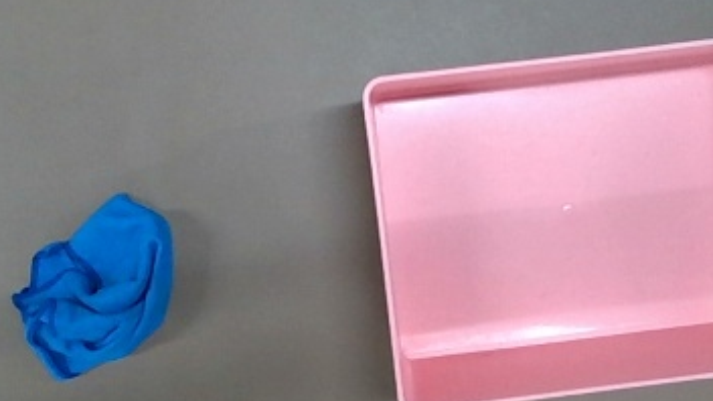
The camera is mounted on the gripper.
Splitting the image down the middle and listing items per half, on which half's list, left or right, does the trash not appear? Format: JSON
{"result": "right"}
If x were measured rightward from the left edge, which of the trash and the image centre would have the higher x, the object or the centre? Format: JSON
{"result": "the centre"}
